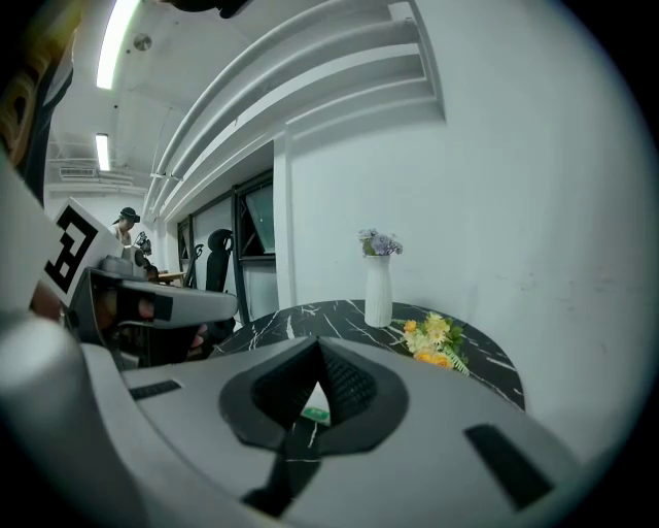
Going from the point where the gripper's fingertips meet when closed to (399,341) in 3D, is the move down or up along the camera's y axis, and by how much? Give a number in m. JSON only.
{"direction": "down", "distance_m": 0.170}

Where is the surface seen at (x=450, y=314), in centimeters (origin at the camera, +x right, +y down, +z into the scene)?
(60.2, 24.3, 58.7)

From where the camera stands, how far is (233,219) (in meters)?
1.590

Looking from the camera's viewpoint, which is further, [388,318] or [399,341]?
[388,318]

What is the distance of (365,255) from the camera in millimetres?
536

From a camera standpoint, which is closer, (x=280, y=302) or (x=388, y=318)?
(x=388, y=318)

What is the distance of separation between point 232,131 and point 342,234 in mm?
1299

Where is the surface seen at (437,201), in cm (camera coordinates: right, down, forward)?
(52.0, -27.6, 58.3)

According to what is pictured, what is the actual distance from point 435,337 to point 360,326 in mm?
259

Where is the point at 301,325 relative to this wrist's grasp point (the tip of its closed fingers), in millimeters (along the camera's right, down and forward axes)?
(-70, 173, 425)

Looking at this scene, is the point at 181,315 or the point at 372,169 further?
the point at 372,169

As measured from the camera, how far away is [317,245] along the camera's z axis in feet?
2.908

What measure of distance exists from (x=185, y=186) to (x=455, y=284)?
299.0cm

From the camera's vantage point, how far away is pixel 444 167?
1.780ft

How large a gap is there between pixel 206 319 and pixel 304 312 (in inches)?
21.89

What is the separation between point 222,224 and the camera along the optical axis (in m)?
1.849

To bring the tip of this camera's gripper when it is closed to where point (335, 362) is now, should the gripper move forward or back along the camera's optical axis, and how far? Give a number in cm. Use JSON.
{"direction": "back", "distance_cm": 2.1}

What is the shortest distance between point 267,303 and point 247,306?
35.6cm

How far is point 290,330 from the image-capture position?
496 millimetres

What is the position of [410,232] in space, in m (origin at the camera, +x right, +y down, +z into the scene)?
(0.407, -0.139, 0.655)

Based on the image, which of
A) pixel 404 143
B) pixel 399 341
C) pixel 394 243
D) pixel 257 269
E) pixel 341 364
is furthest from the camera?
pixel 257 269

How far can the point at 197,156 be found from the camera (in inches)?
43.78

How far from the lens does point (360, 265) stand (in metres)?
0.781

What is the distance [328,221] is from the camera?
840mm

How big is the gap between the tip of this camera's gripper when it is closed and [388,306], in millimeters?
441

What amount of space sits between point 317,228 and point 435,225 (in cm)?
60.4

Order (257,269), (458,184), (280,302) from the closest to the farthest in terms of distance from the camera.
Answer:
(458,184) → (280,302) → (257,269)
